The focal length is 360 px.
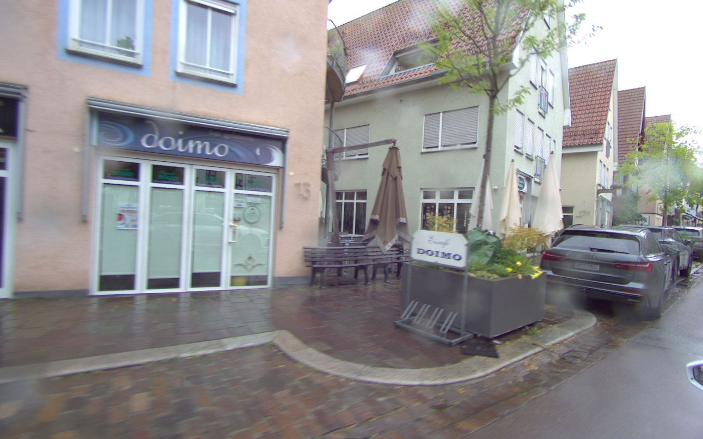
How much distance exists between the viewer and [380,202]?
8471mm

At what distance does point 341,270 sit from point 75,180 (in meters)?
5.28

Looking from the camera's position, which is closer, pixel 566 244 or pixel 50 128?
pixel 50 128

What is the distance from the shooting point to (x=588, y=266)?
238 inches

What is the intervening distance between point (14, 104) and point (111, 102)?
1.25 metres

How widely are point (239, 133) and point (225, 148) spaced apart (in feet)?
1.22

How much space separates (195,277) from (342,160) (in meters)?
10.9

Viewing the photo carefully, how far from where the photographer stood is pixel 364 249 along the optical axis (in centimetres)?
808

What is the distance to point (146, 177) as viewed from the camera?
6107mm

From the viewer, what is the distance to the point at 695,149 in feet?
50.3

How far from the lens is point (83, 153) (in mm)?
5542

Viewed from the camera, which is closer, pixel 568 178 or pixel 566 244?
pixel 566 244

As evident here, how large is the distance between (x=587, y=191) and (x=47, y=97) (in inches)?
942

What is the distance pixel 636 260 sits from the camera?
5.70 metres

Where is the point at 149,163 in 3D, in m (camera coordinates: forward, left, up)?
(6.21, 3.53, 0.97)

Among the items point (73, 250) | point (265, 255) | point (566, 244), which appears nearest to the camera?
point (73, 250)

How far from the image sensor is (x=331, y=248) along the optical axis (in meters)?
7.58

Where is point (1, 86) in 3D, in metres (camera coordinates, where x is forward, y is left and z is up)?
(5.02, 4.91, 1.81)

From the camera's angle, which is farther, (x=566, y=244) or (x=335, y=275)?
(x=335, y=275)

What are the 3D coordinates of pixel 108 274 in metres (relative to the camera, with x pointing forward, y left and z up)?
(5.99, 4.09, -0.84)

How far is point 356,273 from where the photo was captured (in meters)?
8.30

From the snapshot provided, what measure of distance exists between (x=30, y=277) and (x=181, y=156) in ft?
9.20

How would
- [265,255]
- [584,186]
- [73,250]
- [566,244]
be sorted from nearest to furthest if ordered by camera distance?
[73,250] → [566,244] → [265,255] → [584,186]
